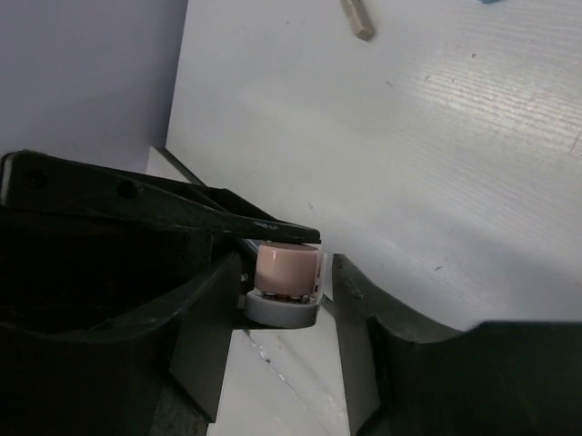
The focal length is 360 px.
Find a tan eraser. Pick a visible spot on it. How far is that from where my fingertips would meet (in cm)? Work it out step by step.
Where the fingertips would meet: pixel (284, 261), depth ~ 14.9 cm
Tan eraser: pixel (285, 265), depth ~ 12.1 cm
Forward = object depth - fingertip depth = 12.1 - 14.9 = -2.8 cm
Right of the fingertips ~ 0.1 cm
Down from the fingertips ~ -0.2 cm
Straight-line distance = sqrt(forward**2 + right**2 + down**2) = sqrt((-2.8)**2 + 0.1**2 + (-0.2)**2) = 2.8 cm
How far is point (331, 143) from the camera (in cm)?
39.2
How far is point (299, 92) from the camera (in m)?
0.421
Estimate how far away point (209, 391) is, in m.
0.098
